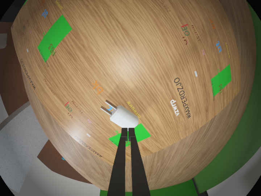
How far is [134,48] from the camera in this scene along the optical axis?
107mm

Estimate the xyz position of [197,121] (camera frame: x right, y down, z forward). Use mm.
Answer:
(144, 51, 161)

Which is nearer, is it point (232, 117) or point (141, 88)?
point (141, 88)

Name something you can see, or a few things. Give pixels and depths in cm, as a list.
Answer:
- plug [121, 116]: 12.3 cm

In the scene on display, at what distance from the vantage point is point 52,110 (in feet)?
0.466

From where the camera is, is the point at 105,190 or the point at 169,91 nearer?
the point at 169,91

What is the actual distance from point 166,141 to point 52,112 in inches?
9.73

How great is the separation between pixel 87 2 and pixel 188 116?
25.4 cm

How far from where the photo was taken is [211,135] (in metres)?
0.191

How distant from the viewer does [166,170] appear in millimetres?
258

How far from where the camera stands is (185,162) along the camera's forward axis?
0.244 meters

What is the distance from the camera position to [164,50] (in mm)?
108

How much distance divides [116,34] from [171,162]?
353mm

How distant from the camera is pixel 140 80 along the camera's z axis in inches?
4.89

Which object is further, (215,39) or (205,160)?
(205,160)

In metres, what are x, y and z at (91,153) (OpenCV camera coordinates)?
(-0.100, 0.142, 0.198)

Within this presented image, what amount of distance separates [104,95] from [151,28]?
11.3cm

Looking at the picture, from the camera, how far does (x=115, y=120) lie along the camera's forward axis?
4.94 inches
